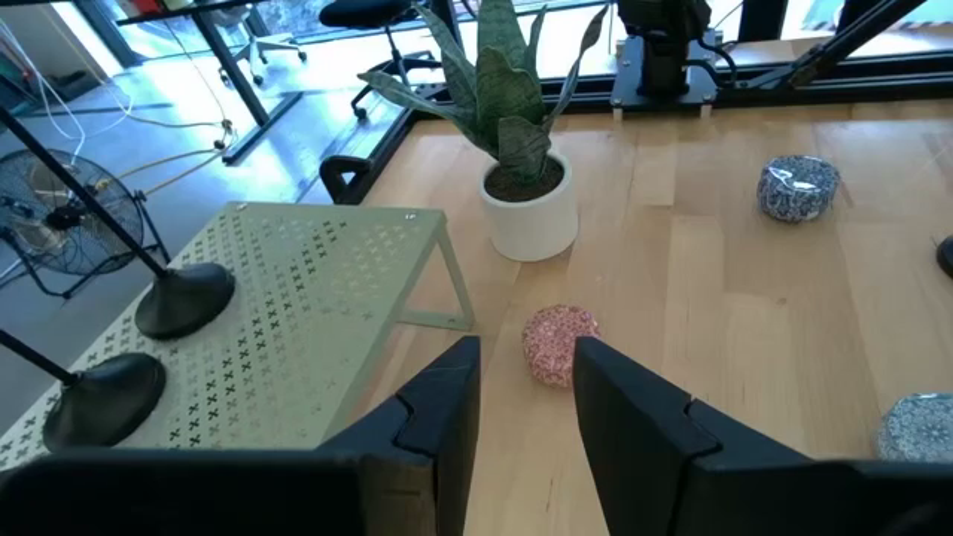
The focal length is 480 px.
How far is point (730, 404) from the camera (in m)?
0.353
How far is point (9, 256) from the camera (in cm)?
251.3
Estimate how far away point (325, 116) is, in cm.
290.1
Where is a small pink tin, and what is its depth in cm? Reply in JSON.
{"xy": [559, 341], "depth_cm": 37.6}
